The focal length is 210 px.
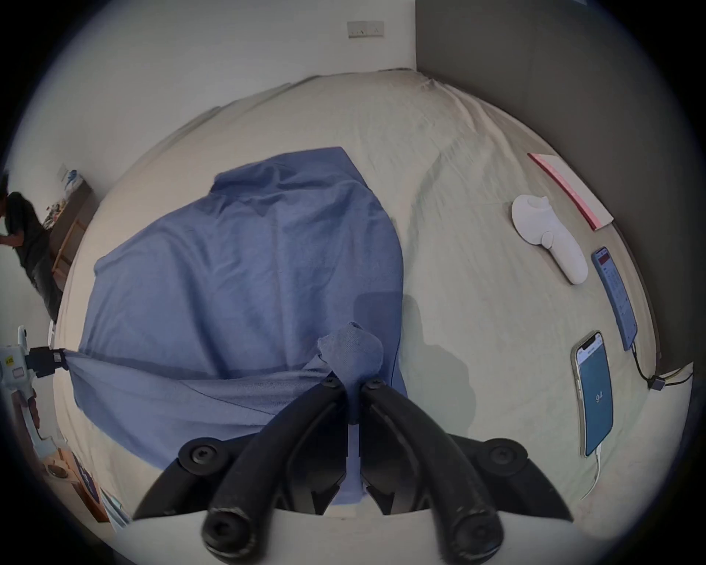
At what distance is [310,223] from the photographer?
0.21m

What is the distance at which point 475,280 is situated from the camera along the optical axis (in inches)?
7.31

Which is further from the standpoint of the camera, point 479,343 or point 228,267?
point 228,267

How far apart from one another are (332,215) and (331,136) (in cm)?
22.6

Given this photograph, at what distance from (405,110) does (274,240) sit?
0.44 m

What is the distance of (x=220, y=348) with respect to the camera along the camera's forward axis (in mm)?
171

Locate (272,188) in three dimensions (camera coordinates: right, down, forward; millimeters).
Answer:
(-107, -124, 246)

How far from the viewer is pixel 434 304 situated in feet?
0.59

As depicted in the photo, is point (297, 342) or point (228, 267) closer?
point (297, 342)

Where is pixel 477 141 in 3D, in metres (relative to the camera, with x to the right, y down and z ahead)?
(0.247, -0.281, 0.304)

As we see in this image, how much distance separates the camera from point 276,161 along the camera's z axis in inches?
10.61

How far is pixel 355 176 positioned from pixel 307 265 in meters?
0.14

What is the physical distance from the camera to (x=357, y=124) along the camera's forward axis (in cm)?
34.3

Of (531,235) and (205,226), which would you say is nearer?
(531,235)

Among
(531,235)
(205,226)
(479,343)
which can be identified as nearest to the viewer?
(479,343)

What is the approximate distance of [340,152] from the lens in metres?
0.28

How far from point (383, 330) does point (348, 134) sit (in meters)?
0.35

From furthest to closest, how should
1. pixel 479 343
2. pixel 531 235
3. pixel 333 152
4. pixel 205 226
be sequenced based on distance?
pixel 333 152 > pixel 205 226 > pixel 531 235 > pixel 479 343

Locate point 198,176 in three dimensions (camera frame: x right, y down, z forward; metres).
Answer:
(-0.329, -0.226, 0.329)

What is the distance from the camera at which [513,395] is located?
133 millimetres

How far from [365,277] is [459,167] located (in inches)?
9.59

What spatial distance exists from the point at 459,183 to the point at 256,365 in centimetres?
32.6

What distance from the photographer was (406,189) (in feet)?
0.80
